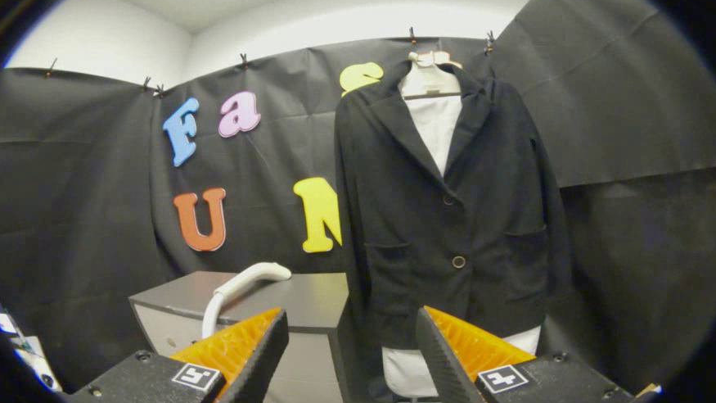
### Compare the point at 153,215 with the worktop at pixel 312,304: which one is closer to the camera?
The worktop at pixel 312,304.

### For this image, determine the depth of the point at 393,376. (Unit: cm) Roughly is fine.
Roughly 46 cm.

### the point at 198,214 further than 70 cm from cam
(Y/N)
Y.

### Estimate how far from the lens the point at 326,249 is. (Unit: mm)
Roughly 996 mm.

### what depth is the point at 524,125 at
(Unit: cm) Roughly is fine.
Roughly 46 cm.

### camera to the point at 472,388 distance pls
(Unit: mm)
Roughly 62 mm.

